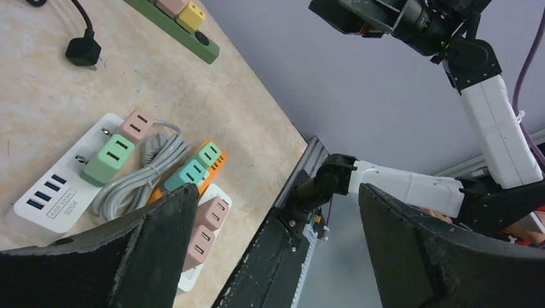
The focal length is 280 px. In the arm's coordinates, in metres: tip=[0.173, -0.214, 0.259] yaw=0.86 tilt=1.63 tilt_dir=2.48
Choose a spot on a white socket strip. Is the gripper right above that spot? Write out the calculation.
White socket strip: at (46, 212)
Where the gripper would land: (105, 297)
Gap right in the picture: about -0.085 m
Gap up in the picture: about 0.047 m
Picture right, in the arm's axes = (cos(yaw), sin(yaw)) = (cos(0.86), sin(0.86)) = (0.652, 0.758)
Picture up, in the arm's axes = (-sin(yaw), cos(yaw)) = (-0.758, 0.652)
Move = gap right * picture right + gap up * picture up = -0.085 * (0.652, 0.758) + 0.047 * (-0.758, 0.652) = (-0.091, -0.034) m
Target = tip + move = (0.173, -0.214) + (-0.091, -0.034) = (0.082, -0.248) m
Distance to move = sqrt((-0.091)^2 + (-0.034)^2) = 0.097 m
Lined up (within 0.02 m)? 0.097 >= 0.02, so no
